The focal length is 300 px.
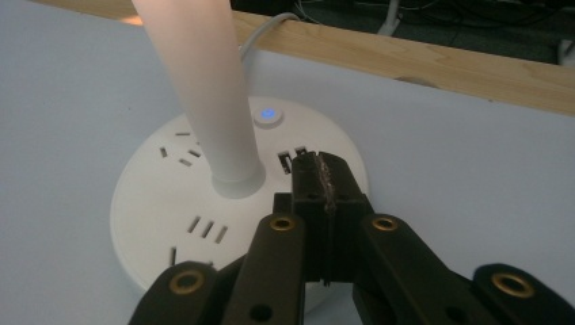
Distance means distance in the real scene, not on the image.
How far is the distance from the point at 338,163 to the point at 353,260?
3.3cm

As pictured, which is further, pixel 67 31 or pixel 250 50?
pixel 67 31

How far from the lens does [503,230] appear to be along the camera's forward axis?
0.476 ft

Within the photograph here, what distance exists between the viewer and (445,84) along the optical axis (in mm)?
253

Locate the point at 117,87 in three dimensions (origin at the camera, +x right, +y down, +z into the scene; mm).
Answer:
(-134, -59, 231)

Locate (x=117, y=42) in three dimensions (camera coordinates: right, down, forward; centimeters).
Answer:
(-15.9, -11.2, 27.4)

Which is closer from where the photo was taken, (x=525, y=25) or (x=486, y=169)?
(x=486, y=169)

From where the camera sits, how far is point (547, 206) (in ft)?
0.500

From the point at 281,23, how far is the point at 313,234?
0.306m

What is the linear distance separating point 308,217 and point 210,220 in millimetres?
58

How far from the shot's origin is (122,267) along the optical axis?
0.113m

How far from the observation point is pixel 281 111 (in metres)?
0.157

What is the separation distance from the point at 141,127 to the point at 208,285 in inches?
6.85

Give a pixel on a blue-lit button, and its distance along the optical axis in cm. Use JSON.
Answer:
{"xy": [267, 114], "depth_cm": 15.7}

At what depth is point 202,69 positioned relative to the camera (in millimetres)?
81

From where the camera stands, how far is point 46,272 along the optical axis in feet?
0.462

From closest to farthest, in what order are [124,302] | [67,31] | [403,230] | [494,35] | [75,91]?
1. [403,230]
2. [124,302]
3. [75,91]
4. [67,31]
5. [494,35]

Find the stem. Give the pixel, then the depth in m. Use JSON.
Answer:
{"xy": [210, 88], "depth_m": 0.086}

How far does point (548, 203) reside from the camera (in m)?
0.154
